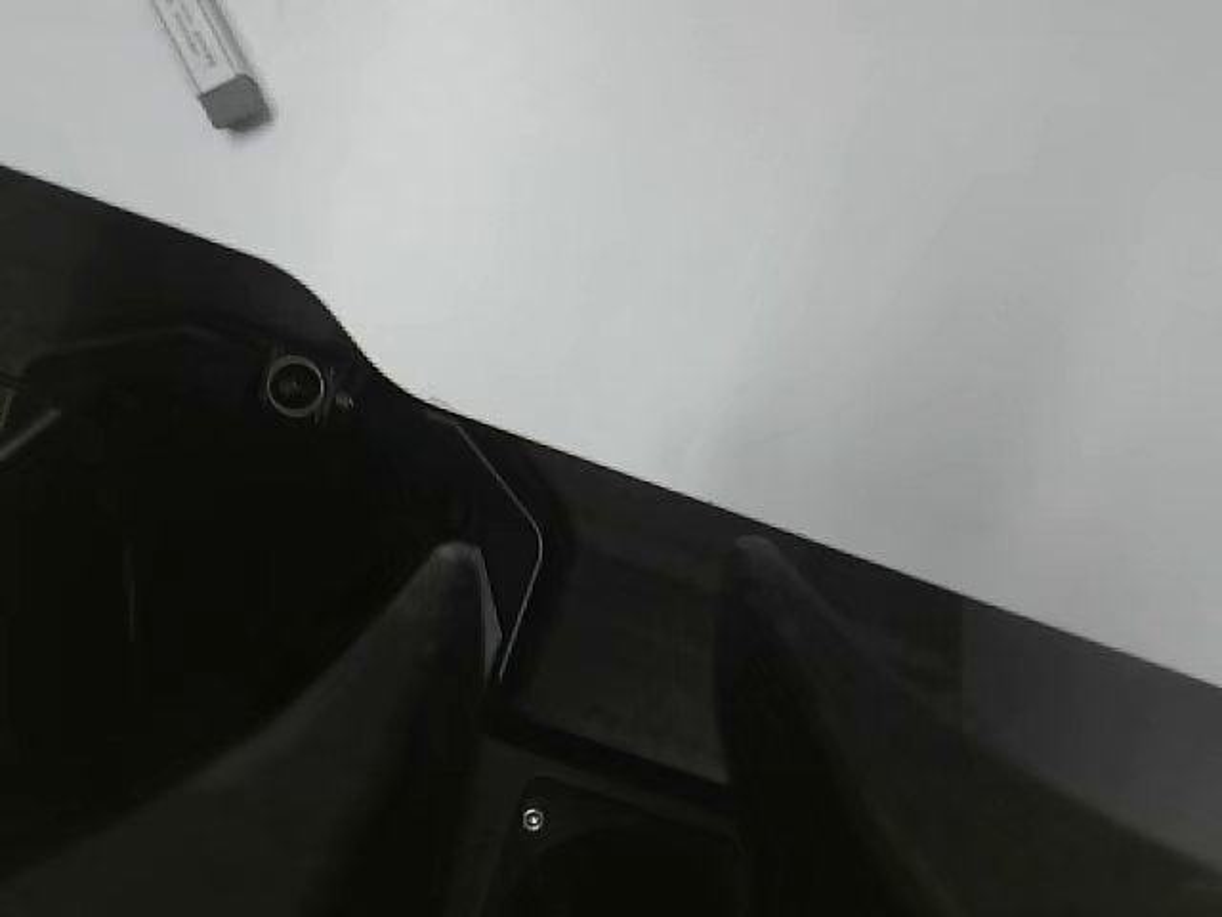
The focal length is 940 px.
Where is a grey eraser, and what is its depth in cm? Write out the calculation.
Pixel: (231, 96)
Opposite edges: (187, 71), (238, 45)
Size in pixels = √((238 - 187)² + (71 - 45)²) = 57 px
True size ≈ 1.6 cm
Distance = focal length · true size / size in pixels = 940 · 1.6 / 57 = 26.4 cm
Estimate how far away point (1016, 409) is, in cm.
28.3
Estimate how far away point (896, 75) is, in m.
0.27
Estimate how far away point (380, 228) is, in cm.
27.7
